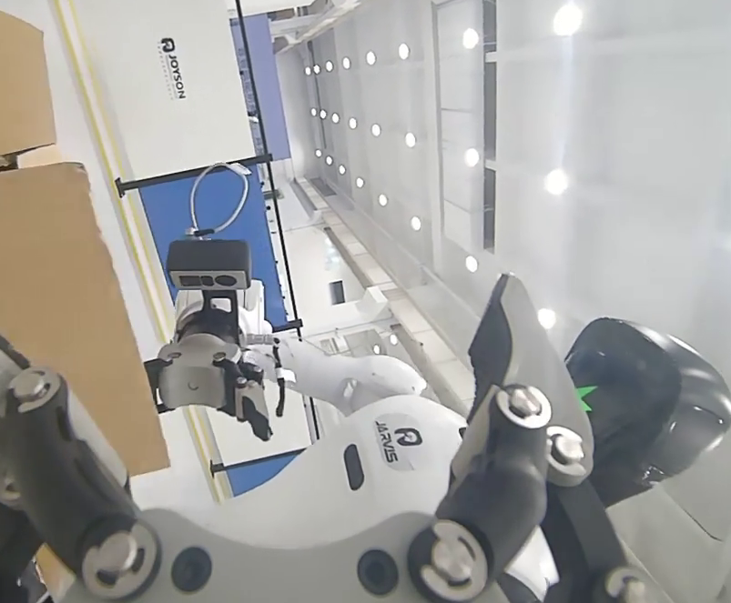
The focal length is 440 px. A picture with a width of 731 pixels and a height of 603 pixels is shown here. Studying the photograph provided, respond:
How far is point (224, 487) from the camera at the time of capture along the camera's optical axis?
3.94 meters

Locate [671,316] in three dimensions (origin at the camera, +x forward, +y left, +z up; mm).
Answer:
(5294, -3340, -148)

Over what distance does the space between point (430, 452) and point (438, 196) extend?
24.933 ft

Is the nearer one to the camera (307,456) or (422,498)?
(422,498)

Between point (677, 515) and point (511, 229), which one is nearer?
point (677, 515)

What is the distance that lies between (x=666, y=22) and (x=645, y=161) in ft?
4.49

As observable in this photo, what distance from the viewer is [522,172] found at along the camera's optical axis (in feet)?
20.89

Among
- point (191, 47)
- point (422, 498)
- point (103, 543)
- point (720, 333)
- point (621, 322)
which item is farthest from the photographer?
point (720, 333)

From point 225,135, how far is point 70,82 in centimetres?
99.2

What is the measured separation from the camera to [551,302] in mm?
6653

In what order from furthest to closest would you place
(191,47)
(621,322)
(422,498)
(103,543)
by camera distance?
(191,47)
(621,322)
(422,498)
(103,543)

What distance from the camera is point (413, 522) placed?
7.2 cm

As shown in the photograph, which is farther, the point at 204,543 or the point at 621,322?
the point at 621,322

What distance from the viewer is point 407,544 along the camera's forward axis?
0.07 m

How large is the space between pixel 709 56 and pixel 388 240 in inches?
227.38

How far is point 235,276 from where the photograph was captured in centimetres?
33.9

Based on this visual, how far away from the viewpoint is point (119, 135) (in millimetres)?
2575

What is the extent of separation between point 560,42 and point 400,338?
4972 millimetres

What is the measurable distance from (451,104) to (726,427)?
24.137 ft

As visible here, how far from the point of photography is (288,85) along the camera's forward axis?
8.91 meters

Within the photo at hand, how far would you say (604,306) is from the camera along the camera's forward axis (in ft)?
19.53

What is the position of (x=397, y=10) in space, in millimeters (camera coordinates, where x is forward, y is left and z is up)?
(7214, -599, 5006)

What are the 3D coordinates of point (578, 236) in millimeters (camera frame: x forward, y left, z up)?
(5976, -2701, 847)
